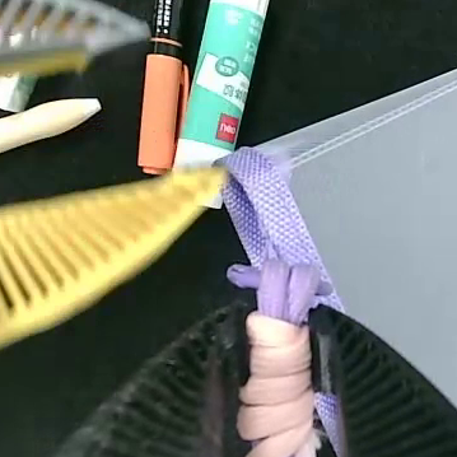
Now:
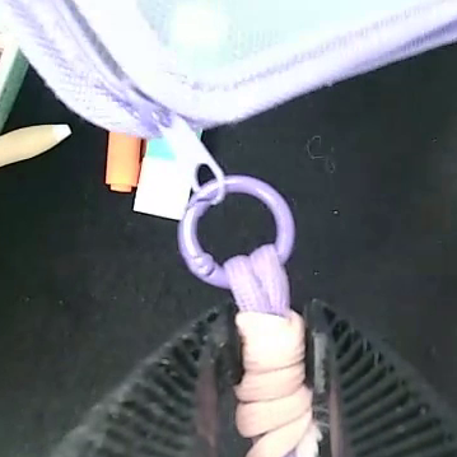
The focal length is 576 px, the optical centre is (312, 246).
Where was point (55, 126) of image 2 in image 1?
[83, 101]
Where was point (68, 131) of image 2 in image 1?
[97, 106]
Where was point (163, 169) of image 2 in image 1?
[198, 154]
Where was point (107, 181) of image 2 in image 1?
[140, 162]
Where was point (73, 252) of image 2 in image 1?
hidden
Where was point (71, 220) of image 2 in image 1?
hidden
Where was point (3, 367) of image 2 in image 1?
[29, 353]
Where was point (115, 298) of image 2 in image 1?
[145, 287]
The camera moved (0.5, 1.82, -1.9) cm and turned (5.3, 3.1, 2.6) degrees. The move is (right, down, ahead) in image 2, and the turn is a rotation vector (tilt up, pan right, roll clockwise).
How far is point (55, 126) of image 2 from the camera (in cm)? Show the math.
Same point in image 1: (83, 101)
Lens distortion: small
Corrected for the turn = (83, 101) rotated by (-5.3, -3.1, -2.6) degrees = (45, 165)
Parallax in y = 165 - 126 = 39 px
Pixels from centre = 165 - 246 = -81 px
Depth = (focal length * move down - pixels from centre * move ahead) / parallax = (576 * 1.82 - (-81) * (-1.9)) / 39 = (1048.32 - 153.9) / 39 = 894.42 / 39 = 22.9 cm
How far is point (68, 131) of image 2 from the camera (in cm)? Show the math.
Same point in image 1: (97, 106)
Lens distortion: small
Corrected for the turn = (97, 106) rotated by (-5.3, -3.1, -2.6) degrees = (60, 169)
Parallax in y = 169 - 131 = 38 px
Pixels from centre = 169 - 246 = -77 px
Depth = (focal length * move down - pixels from centre * move ahead) / parallax = (576 * 1.82 - (-77) * (-1.9)) / 38 = (1048.32 - 146.3) / 38 = 902.02 / 38 = 23.7 cm
